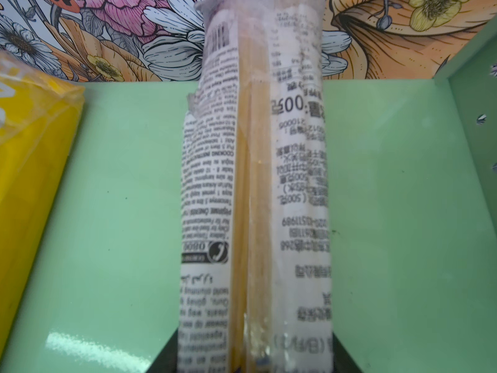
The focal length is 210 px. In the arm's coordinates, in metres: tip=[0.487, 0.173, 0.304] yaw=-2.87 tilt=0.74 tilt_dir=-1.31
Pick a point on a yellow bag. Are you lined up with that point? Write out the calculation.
Yellow bag: pixel (20, 108)
Where the gripper would land if it went straight down: (249, 309)
Error right in the picture: about -0.120 m
Error up in the picture: about 0.097 m
Picture right, in the arm's axes = (cos(yaw), sin(yaw)) = (cos(-2.87), sin(-2.87)) = (-0.963, -0.268)
Picture up, in the arm's axes = (-sin(yaw), cos(yaw)) = (0.268, -0.963)
Move = error right * picture right + error up * picture up = -0.120 * (-0.963, -0.268) + 0.097 * (0.268, -0.963) = (0.142, -0.061) m
Goal = tip + move = (0.487, 0.173) + (0.142, -0.061) = (0.629, 0.112) m
Distance to move = sqrt(0.142^2 + (-0.061)^2) = 0.155 m
Lined up (within 0.02 m)? 0.155 >= 0.02, so no
